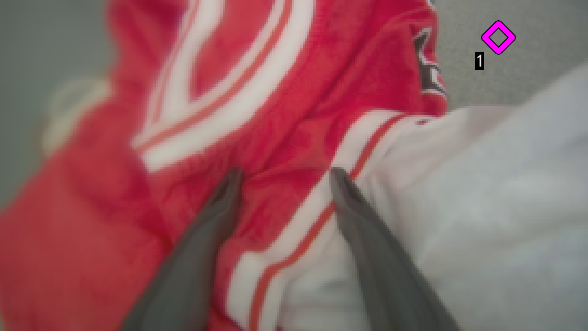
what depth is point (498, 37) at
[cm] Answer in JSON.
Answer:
{"estimate_cm": 14.5}
